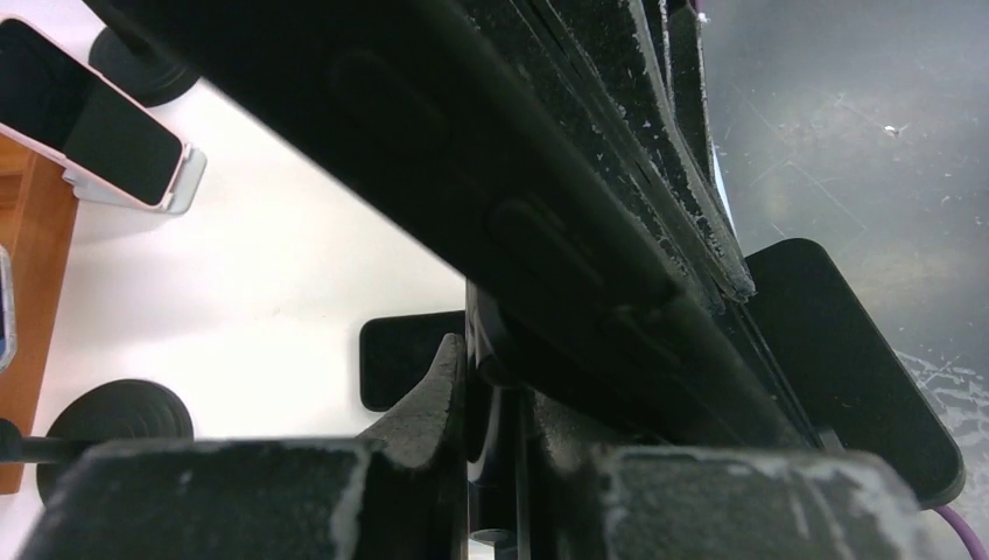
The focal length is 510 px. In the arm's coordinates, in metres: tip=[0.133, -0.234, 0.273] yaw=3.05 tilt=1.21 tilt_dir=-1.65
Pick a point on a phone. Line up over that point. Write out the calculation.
Phone: pixel (408, 359)
Spot straight below the gripper: (495, 344)
Offset right in the picture: about -0.086 m
Offset up in the picture: about 0.041 m, after correcting for the viewing angle (in raw pixels, the point is below the landing spot)
Picture right, in the arm's axes = (cos(yaw), sin(yaw)) = (cos(3.05), sin(3.05)) = (-0.996, 0.091)
Picture up, in the arm's axes = (-sin(yaw), cos(yaw)) = (-0.091, -0.996)
Move = offset right * picture right + offset up * picture up = -0.086 * (-0.996, 0.091) + 0.041 * (-0.091, -0.996) = (0.082, -0.049) m
Target = tip + move = (0.133, -0.234) + (0.082, -0.049) = (0.215, -0.283) m
Distance to move = sqrt(0.082^2 + (-0.049)^2) = 0.096 m
Lined up before moving (within 0.02 m)? 0.096 >= 0.02, so no
